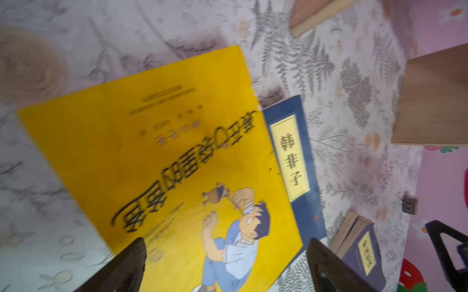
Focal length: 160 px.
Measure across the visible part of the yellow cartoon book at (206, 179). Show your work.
Real span ≈ 14.5 cm
Opposite edges: (88, 216), (275, 159)
Span in the image = √((275 − 88)² + (216 − 159)²) = 195 px
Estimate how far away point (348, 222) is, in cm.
29.0
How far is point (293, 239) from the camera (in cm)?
18.2
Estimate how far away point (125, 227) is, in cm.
10.3
